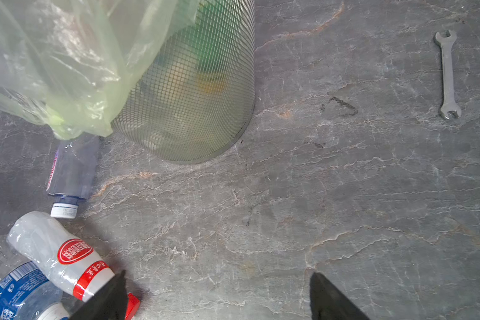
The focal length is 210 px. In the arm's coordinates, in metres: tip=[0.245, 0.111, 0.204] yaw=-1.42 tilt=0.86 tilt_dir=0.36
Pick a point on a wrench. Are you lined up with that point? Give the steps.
Wrench: pixel (450, 108)
Where the gripper would land, going straight down: (250, 264)
Error right in the picture ≈ 0.268 m
Error up in the picture ≈ 0.175 m
Picture right, in the arm's axes = (cos(yaw), sin(yaw)) = (cos(-1.42), sin(-1.42)) = (0.150, -0.989)
Picture up, in the arm's axes = (-sin(yaw), cos(yaw)) = (0.989, 0.150)
Move = error right * picture right + error up * picture up = 0.268 * (0.150, -0.989) + 0.175 * (0.989, 0.150) = (0.213, -0.239) m
New position = tip + move = (0.245, 0.111) + (0.213, -0.239) = (0.458, -0.128) m
Length of the move = sqrt(0.213^2 + (-0.239)^2) = 0.320 m
Lined up (within 0.02 m)? 0.320 >= 0.02, so no
